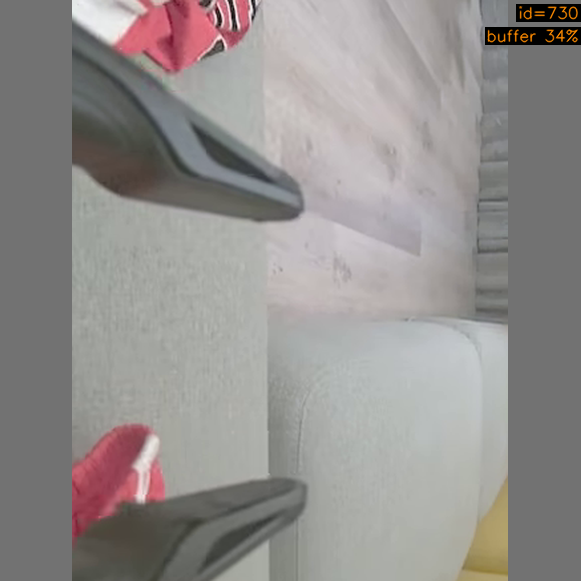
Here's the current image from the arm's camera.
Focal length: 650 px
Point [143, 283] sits 32.4 centimeters from the camera.
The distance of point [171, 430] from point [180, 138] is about 28.1 centimeters.
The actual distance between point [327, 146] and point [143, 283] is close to 132.2 centimeters.
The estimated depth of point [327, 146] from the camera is 159.1 centimeters.
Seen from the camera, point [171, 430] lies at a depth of 33.9 centimeters.
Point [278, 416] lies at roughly 62.1 centimeters from the camera.
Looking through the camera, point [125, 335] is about 31.0 centimeters away.
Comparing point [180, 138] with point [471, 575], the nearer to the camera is point [180, 138].
